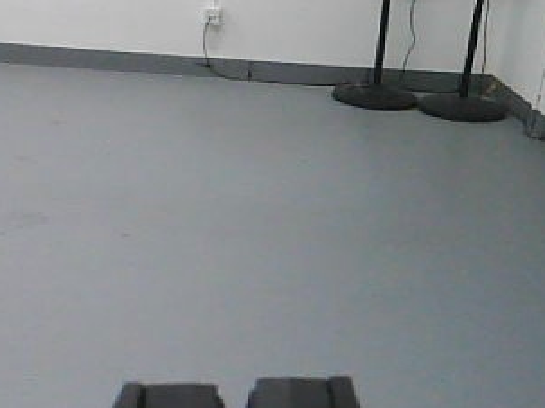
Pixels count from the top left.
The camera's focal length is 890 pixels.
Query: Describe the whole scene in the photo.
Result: The photo shows a mostly empty room with a smooth grey floor, white walls and a dark grey skirting along their base. Two black poles on round bases stand near the corner at the upper right, with dark cables running along the wall and a white outlet to their left. Two dark gripper fingertips are visible at the bottom edge.
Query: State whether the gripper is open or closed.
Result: Slightly open, with a narrow gap
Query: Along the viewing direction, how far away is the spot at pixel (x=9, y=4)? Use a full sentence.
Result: The distance between the lens and the spot at pixel (x=9, y=4) is 13 feet.
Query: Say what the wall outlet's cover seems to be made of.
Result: White plastic
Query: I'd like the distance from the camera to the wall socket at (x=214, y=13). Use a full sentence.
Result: The camera's distance to the wall socket at (x=214, y=13) comes out to 14 feet.
